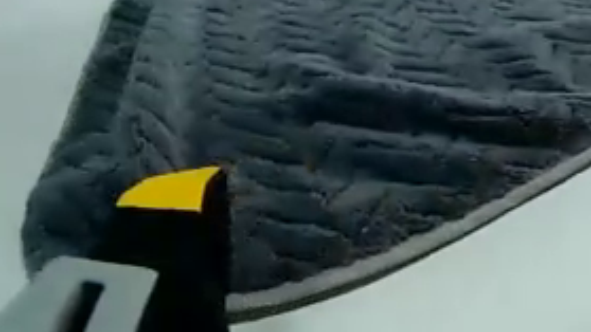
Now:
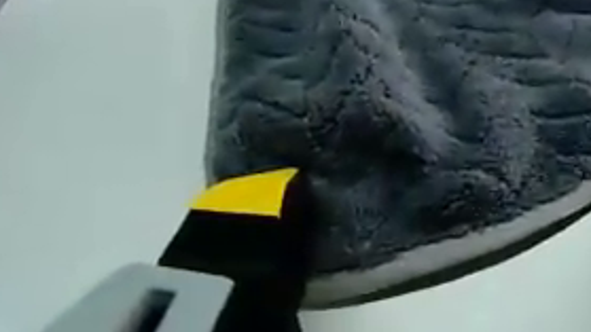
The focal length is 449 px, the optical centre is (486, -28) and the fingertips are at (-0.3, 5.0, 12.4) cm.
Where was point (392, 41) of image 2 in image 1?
[177, 133]
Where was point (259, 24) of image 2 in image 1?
[95, 103]
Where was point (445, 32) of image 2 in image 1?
[225, 131]
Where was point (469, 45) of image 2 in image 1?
[238, 144]
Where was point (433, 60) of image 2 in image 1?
[204, 154]
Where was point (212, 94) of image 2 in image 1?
[51, 152]
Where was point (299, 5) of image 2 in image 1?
[123, 92]
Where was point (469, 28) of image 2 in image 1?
[246, 129]
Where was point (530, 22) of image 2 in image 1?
[304, 130]
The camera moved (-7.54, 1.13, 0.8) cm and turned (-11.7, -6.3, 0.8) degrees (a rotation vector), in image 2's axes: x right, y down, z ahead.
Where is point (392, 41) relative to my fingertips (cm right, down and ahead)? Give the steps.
In image 1: (177, 133)
Lens distortion: too large to triangulate
Depth ≈ 16.1 cm
Right of the camera = (x - centre x) * depth / focal length = (392 - 486) * 16.1 / 449 = -3.4 cm
Down from the camera = (y - centre y) * depth / focal length = (41 - (-28)) * 16.1 / 449 = 2.5 cm
Offset = (right, down, depth) - fingertips = (-3.4, 2.5, 16.1) - (-0.3, 5.0, 12.4) = (-3.1, -2.5, 3.7) cm
Between the fingers? no
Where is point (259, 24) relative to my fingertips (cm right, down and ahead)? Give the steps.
In image 1: (95, 103)
Lens distortion: too large to triangulate
Depth ≈ 16.8 cm
Right of the camera ≈ -9.4 cm
Down from the camera ≈ 2.1 cm
Offset = (right, down, depth) - fingertips = (-9.4, 2.1, 16.8) - (-0.3, 5.0, 12.4) = (-9.1, -2.9, 4.4) cm
Between the fingers? no
